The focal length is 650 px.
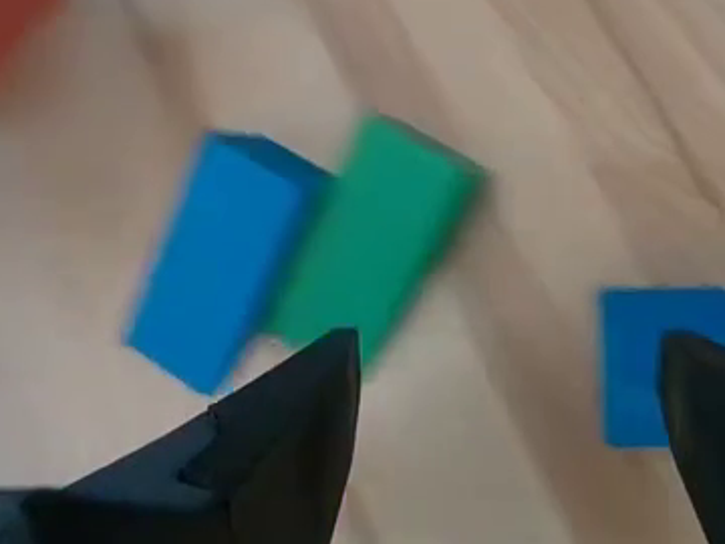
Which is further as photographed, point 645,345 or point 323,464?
point 645,345

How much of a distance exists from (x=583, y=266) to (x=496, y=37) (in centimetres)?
6.8

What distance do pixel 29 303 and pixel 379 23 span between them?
12.2 centimetres

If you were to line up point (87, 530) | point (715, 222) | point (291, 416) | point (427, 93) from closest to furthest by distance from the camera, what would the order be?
point (87, 530), point (291, 416), point (715, 222), point (427, 93)

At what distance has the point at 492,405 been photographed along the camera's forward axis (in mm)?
157

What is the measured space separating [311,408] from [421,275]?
0.256ft

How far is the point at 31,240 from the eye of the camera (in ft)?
0.624

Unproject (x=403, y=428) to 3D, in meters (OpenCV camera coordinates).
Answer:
(0.011, 0.038, 0.161)

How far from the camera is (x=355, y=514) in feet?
0.521

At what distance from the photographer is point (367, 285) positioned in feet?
0.516

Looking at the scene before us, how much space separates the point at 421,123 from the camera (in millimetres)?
175

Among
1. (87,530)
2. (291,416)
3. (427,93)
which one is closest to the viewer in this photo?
(87,530)

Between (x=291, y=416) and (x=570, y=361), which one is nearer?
(x=291, y=416)

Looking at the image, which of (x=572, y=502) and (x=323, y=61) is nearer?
(x=572, y=502)

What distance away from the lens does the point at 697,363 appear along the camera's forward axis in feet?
0.289

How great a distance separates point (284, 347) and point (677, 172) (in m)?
0.111

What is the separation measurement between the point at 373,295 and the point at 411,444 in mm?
38

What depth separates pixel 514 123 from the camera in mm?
170

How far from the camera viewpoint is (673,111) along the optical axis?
0.162 meters

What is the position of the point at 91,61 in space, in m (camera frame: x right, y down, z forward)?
(-0.077, -0.061, 0.198)

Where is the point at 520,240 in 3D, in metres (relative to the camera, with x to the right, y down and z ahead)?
(0.041, -0.008, 0.164)

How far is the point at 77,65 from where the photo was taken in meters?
0.199

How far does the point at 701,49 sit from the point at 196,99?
5.52 inches
